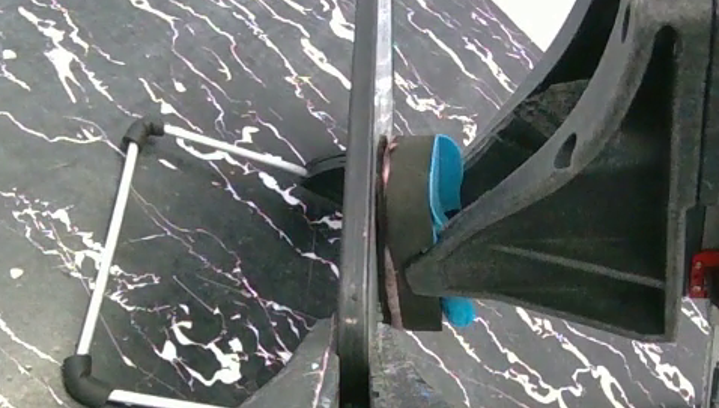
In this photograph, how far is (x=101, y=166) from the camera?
1.084ft

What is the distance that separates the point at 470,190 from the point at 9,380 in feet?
0.636

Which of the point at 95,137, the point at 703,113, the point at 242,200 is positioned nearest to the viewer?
the point at 703,113

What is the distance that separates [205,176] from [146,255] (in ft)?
0.209

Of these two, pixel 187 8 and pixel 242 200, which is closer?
pixel 242 200

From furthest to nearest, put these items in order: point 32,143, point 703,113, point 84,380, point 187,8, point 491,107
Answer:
1. point 491,107
2. point 187,8
3. point 32,143
4. point 84,380
5. point 703,113

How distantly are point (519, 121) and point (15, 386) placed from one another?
0.216m

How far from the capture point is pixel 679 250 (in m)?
0.147

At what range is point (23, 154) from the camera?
31.1 cm

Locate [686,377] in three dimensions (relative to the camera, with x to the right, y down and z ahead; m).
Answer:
(0.269, 0.142, 0.519)

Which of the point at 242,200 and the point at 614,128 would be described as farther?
the point at 242,200

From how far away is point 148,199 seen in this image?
13.17 inches

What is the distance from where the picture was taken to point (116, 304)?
294mm

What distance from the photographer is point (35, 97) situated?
0.332 metres

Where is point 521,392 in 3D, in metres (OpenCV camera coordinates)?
(0.103, 0.120, 0.405)

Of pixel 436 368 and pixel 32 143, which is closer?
pixel 32 143

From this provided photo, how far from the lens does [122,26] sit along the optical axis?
0.391 m

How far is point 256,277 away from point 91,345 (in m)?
0.093

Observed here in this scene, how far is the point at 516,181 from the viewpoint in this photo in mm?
165

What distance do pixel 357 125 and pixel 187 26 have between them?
31.1 cm

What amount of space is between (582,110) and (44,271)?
0.239 meters

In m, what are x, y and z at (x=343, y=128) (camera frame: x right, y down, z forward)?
(-0.011, -0.051, 0.451)

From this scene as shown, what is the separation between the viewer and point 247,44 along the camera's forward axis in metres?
0.444
